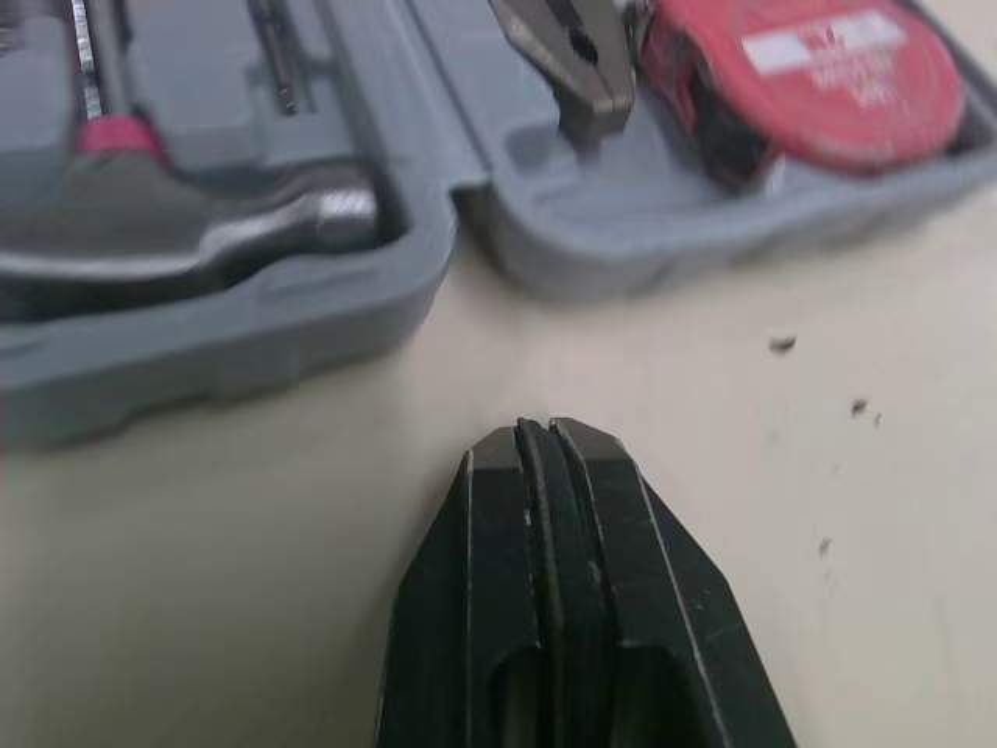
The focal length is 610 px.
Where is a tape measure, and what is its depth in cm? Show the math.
Pixel: (846, 86)
Edges: (658, 92), (961, 92)
Size in the image = 961 - 658 = 303 px
True size ≈ 5.9 cm
Distance = focal length · true size / size in the image = 610 · 5.9 / 303 = 11.9 cm
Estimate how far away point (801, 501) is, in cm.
10.5
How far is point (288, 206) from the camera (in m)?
0.09
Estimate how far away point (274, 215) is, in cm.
8.8
